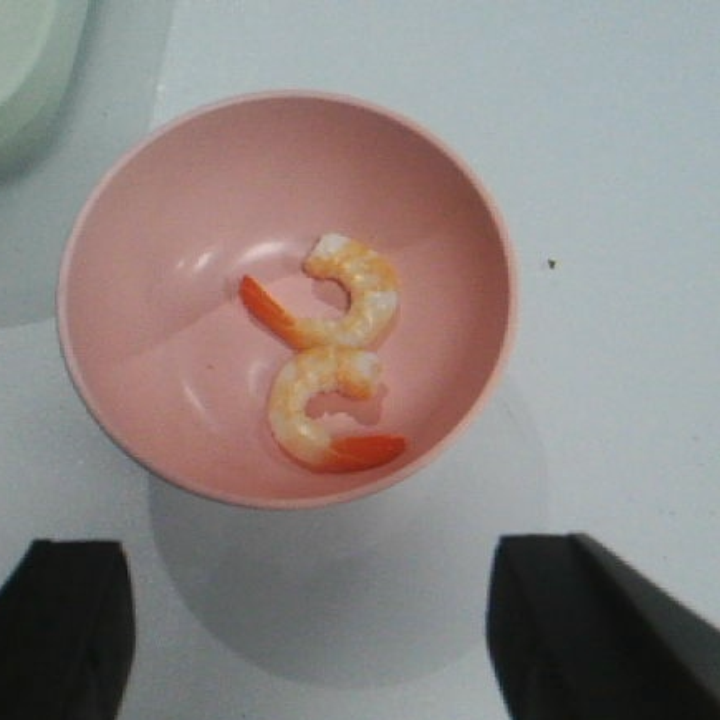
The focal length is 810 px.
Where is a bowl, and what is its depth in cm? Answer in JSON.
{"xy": [229, 191], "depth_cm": 28.0}
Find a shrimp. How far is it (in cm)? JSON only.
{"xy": [328, 368], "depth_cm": 27.4}
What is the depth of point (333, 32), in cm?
34.5
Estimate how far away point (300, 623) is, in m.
0.264
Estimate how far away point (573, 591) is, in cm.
9.6
